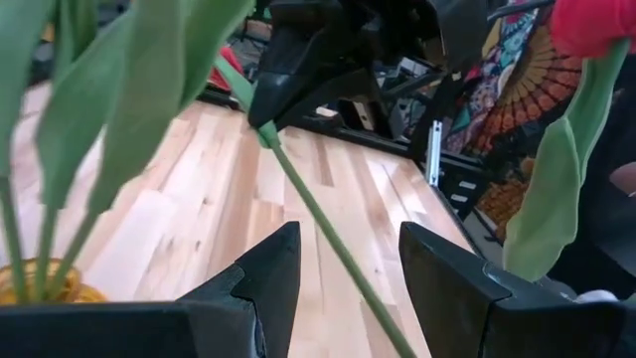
Question: Which of the red tulip seen at (592, 23) and the broad leaf seen at (32, 18) is closer to the fingertips?
Answer: the red tulip

Question: From fingertips to the green stem seen at (12, 233), what's the distance? Roughly is fine.
Answer: 0.14 m

